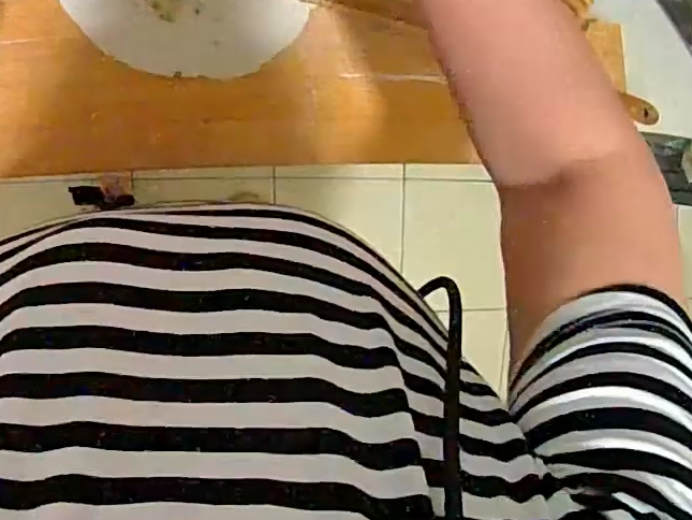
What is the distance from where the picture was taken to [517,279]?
1.131ft

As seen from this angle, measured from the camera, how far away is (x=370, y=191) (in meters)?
1.471

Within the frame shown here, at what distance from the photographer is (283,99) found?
0.613 m

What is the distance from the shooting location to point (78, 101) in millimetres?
552

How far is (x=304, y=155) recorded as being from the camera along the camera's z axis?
634 mm

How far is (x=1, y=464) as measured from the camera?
0.182m

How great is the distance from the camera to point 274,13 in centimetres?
59.2
